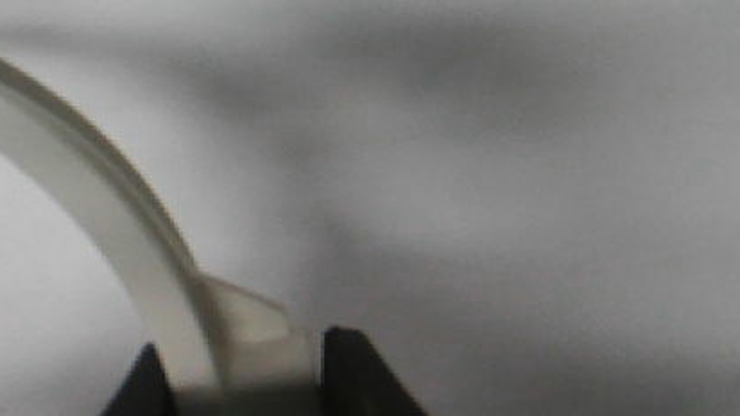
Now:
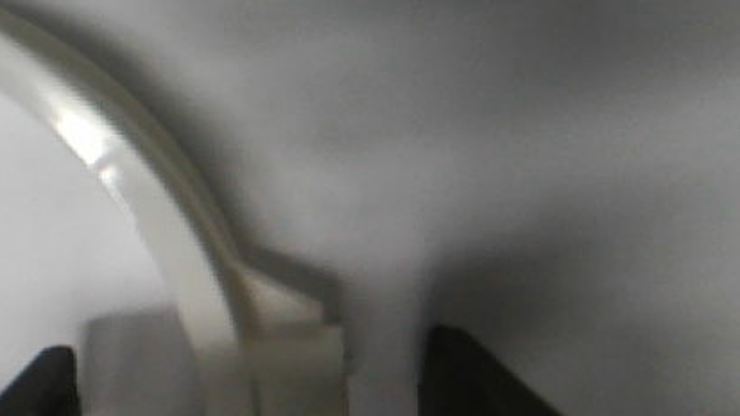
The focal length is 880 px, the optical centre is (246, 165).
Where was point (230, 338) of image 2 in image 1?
moved
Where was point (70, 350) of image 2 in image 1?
on the gripper
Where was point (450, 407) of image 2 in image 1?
on the gripper
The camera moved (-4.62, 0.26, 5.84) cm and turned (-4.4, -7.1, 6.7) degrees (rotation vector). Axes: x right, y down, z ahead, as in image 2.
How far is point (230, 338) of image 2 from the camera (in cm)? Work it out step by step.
Match in image 1: it moved, so can't triangulate
Estimated depth ≈ 10.3 cm
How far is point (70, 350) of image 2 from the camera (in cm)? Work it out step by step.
Match in image 1: it moves with the camera, so can't triangulate
Estimated depth ≈ 11.1 cm
